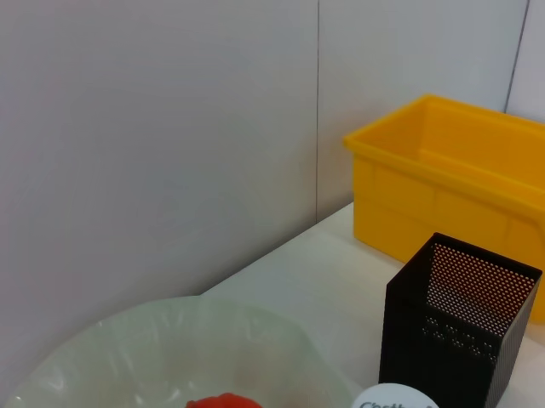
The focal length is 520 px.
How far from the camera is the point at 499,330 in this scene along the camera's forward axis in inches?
14.29

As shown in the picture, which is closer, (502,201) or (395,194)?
(502,201)

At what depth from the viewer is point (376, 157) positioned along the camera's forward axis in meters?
0.45

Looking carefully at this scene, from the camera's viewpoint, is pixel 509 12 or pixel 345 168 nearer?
pixel 345 168

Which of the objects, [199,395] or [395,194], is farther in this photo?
[395,194]

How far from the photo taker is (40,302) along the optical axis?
385 millimetres

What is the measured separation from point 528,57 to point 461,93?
0.14 m

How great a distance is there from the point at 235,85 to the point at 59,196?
0.543ft

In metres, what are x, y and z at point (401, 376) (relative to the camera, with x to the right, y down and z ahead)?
(0.090, 0.113, 0.348)

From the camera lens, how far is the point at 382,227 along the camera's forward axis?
0.49 metres

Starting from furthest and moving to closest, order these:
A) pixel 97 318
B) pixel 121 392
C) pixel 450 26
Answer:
1. pixel 450 26
2. pixel 97 318
3. pixel 121 392

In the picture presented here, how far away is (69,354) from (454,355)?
0.25 metres

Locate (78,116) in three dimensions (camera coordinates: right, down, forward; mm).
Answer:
(-126, -61, 351)

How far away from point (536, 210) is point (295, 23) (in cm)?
24.3

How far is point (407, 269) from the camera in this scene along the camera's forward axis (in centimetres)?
33.7

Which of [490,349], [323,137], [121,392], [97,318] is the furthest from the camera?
[323,137]

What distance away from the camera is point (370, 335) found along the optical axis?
0.43 m

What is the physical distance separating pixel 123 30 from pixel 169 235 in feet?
0.57

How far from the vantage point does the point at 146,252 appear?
1.432 feet

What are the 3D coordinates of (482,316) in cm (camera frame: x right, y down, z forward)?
(15.1, 7.8, 36.7)

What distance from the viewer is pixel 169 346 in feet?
1.24

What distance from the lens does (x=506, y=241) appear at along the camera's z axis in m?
0.40

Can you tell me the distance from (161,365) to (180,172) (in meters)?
0.15
